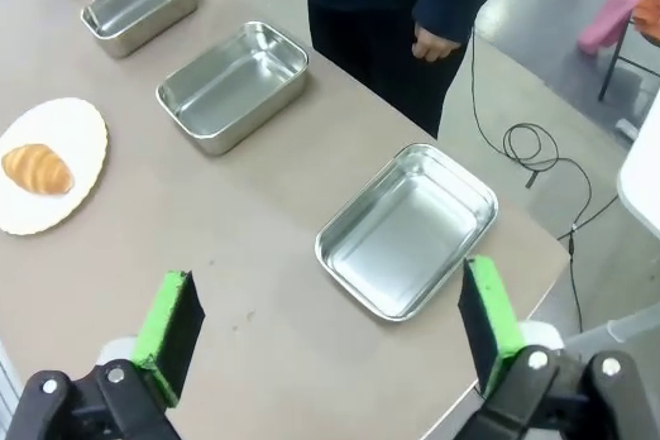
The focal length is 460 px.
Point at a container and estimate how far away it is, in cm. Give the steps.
Position in the image: (400, 238)
Edge pixels: (350, 291), (464, 169)
Size in the image = √((464 − 350)² + (291 − 169)²) = 167 px
Actual size ≈ 18.2 cm
Depth = focal length × actual size / size in the image = 460 × 18.2 / 167 = 50.1 cm
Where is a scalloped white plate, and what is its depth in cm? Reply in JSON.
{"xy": [68, 124], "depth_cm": 60.8}
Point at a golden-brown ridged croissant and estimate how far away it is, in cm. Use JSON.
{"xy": [34, 167], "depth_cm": 53.6}
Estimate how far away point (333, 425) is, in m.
0.41
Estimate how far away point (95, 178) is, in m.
0.55
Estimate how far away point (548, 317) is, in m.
1.26
